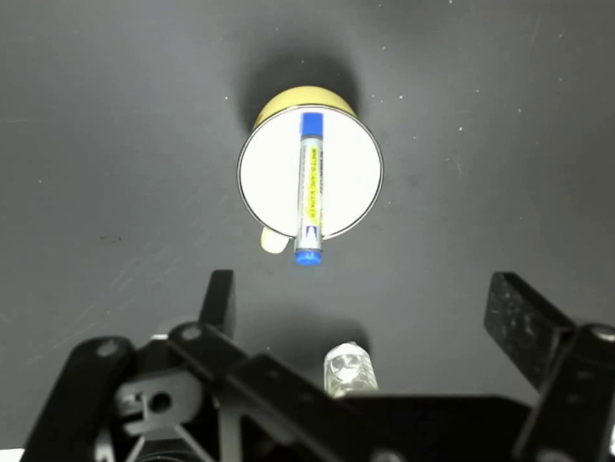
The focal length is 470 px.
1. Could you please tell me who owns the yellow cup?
I'm afraid the photo can't tell me who owns the cup.
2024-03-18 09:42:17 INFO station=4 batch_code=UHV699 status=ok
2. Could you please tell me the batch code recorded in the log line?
The batch code is UHV699.
3. Between the marker at pixel <311, 186> and point <18, 155>, what's the distance? In centimetres, please.
26.7 centimeters
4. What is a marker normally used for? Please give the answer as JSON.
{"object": "marker", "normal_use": "writing or drawing"}
5. Estimate depth: point <9, 152>. In centimetres, please.
38.2 centimeters
6. what is distance of the marker at pixel <311, 186> to the camera
In centimetres, please.
29.0 centimeters
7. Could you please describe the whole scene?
A yellow cup with a white interior sits on a dark grey surface, with a blue-capped marker lying across its top. A clear, shiny object stands nearer the bottom, partly hidden by the black gripper whose jaws reach in from the lower edge.
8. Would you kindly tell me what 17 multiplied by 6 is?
It is 102.
